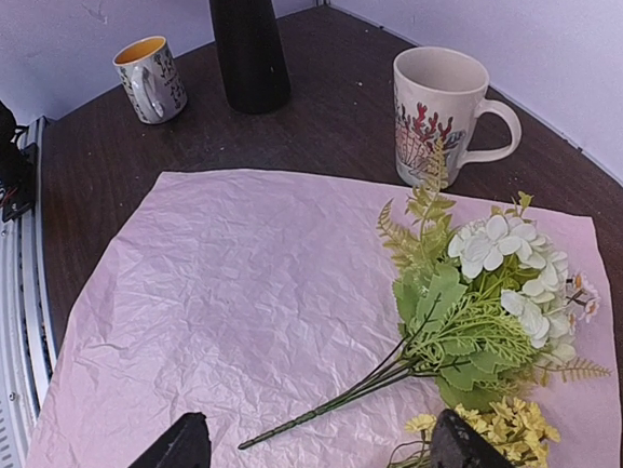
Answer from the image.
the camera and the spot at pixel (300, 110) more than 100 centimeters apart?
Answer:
No.
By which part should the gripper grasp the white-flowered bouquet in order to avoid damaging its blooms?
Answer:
By its stems
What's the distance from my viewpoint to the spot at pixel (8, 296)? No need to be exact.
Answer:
Roughly 36 centimeters.
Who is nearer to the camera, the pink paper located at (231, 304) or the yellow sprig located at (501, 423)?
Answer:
The yellow sprig.
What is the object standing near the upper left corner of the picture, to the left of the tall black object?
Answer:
A patterned mug
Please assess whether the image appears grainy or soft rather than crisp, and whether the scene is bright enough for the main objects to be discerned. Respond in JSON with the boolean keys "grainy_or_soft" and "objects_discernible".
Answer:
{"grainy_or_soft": true, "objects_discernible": true}
